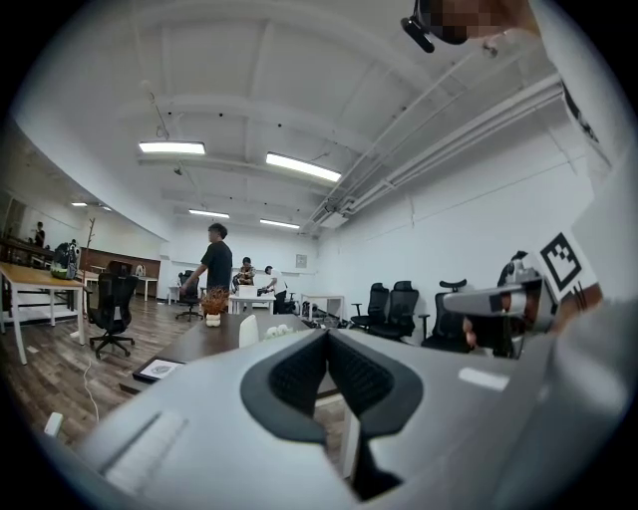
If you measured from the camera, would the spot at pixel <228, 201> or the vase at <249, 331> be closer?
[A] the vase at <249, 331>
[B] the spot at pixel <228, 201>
A
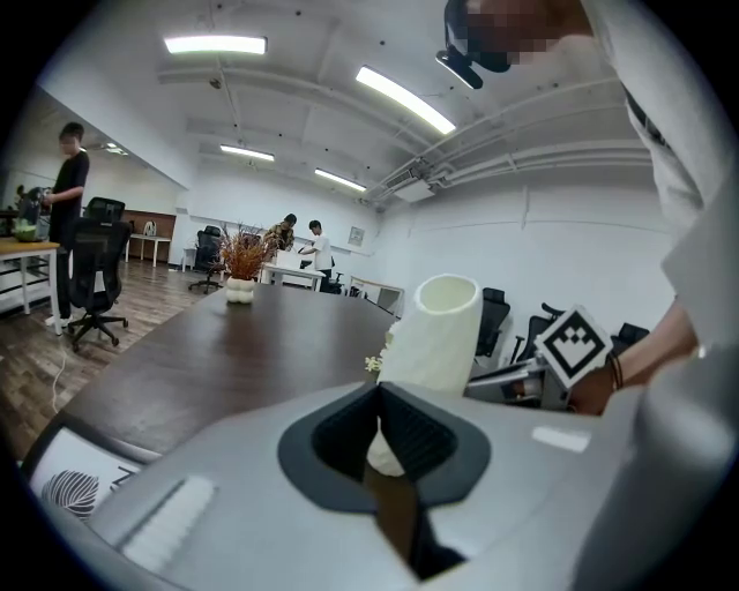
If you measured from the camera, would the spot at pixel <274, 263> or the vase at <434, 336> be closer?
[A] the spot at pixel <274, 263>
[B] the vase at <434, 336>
B
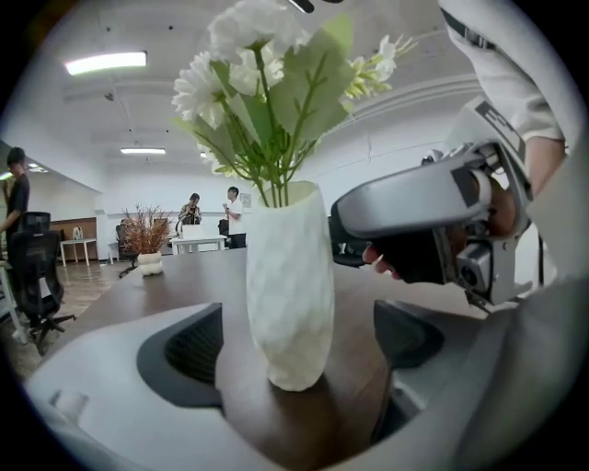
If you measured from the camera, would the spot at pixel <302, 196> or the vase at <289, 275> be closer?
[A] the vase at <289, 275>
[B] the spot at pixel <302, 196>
A
